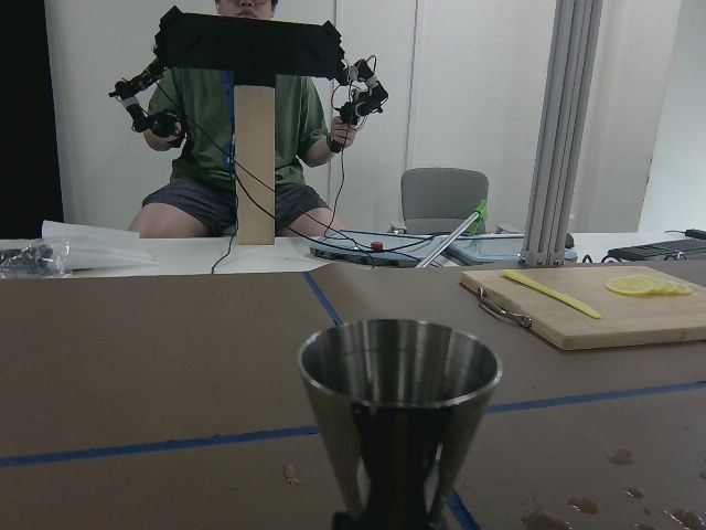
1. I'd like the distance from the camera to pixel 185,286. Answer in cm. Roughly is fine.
66 cm from the camera.
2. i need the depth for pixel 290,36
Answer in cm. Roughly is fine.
122 cm, roughly.
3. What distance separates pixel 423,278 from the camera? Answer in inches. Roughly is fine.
About 29 in.
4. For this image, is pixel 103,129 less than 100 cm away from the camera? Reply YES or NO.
NO
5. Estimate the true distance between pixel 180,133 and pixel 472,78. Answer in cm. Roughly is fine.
Straight line: 173 cm.
